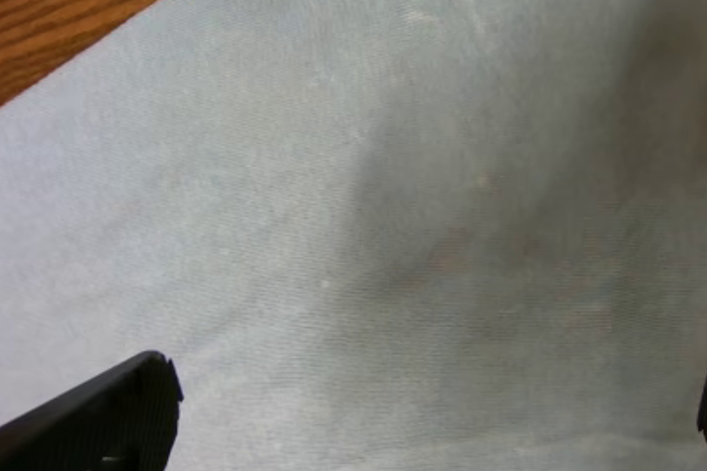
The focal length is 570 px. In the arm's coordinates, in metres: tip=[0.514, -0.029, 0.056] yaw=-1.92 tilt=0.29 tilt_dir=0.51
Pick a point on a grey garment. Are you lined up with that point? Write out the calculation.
Grey garment: pixel (473, 167)
Spot straight below the gripper: (489, 256)
Gap right in the image ≈ -0.004 m
Gap up in the image ≈ 0.024 m
Image right, in the arm's axes = (cos(yaw), sin(yaw)) = (cos(-1.92), sin(-1.92)) = (-0.342, -0.940)
Image up, in the arm's axes = (-sin(yaw), cos(yaw)) = (0.940, -0.342)
Move = gap right × image right + gap up × image up = -0.004 × (-0.342, -0.940) + 0.024 × (0.940, -0.342) = (0.024, -0.004) m
Target = tip + move = (0.514, -0.029) + (0.024, -0.004) = (0.538, -0.033) m
Length of the move = √(0.024² + (-0.004)²) = 0.024 m
Lined up (within 0.02 m)? 0.024 ≥ 0.02, so no
